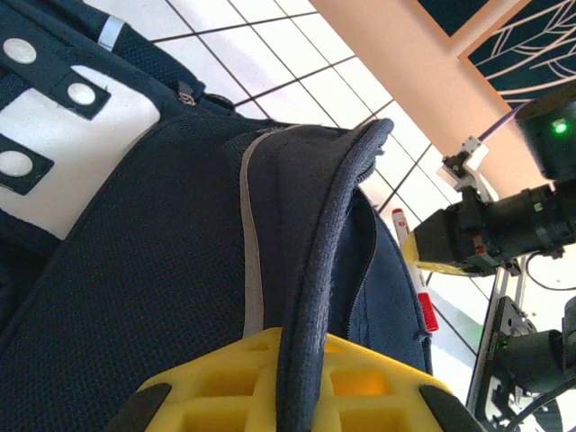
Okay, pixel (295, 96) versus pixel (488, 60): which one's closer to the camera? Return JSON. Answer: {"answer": "pixel (295, 96)"}
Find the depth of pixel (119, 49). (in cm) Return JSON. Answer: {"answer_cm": 26.8}
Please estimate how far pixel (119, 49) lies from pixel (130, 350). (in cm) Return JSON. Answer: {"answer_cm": 23.5}
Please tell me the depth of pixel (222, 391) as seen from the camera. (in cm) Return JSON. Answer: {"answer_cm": 7.2}
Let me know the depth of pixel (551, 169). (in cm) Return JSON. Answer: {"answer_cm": 27.6}
